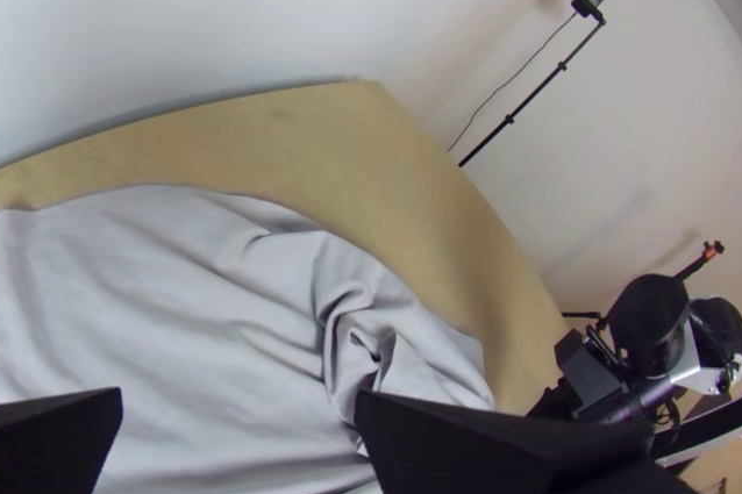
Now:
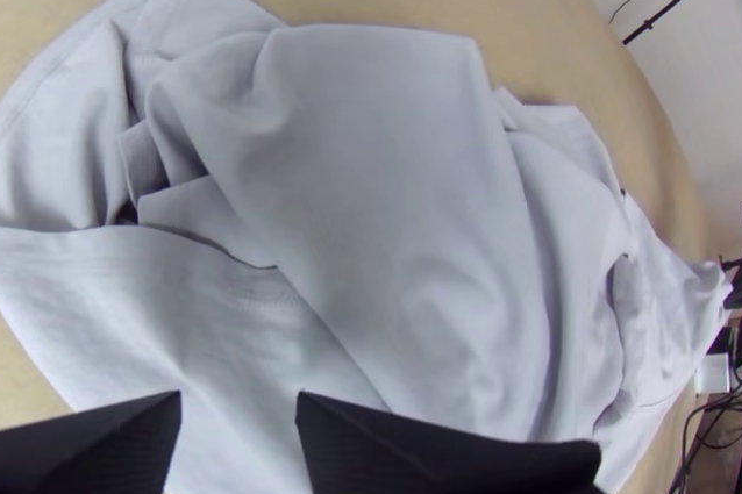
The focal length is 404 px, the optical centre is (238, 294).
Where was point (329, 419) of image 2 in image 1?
on the gripper
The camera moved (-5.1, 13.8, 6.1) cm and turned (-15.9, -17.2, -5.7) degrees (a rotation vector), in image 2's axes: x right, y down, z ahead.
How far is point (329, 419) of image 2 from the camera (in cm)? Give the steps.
In image 1: it moves with the camera, so can't triangulate
Depth by eye ≈ 8.5 cm
